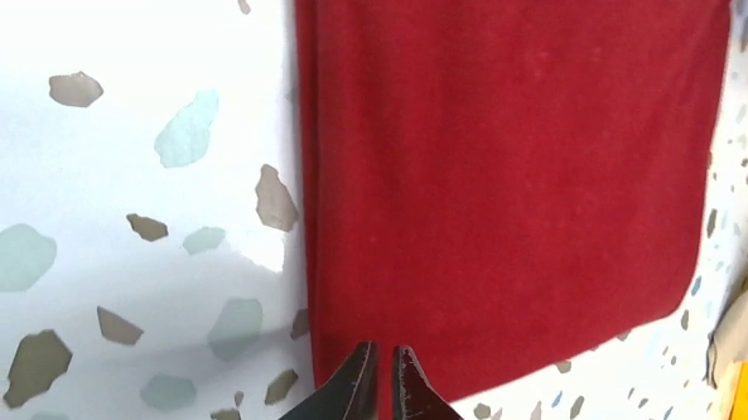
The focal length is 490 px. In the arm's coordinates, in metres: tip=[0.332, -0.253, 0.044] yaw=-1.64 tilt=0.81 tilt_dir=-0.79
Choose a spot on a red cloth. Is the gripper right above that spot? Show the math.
Red cloth: at (508, 120)
Spot straight below the gripper: (344, 327)
Error right in the image ≈ 0.077 m
Error up in the image ≈ 0.071 m
Image right, in the arm's axes = (cos(yaw), sin(yaw)) = (cos(-1.64), sin(-1.64)) = (-0.069, -0.998)
Image up, in the arm's axes = (-sin(yaw), cos(yaw)) = (0.998, -0.069)
Move = error right · image right + error up · image up = 0.077 · (-0.069, -0.998) + 0.071 · (0.998, -0.069) = (0.066, -0.082) m
Target = tip + move = (0.332, -0.253) + (0.066, -0.082) = (0.398, -0.335) m
Distance to move = √(0.066² + (-0.082)²) = 0.105 m
Lined up (within 0.02 m)? 0.105 ≥ 0.02, so no
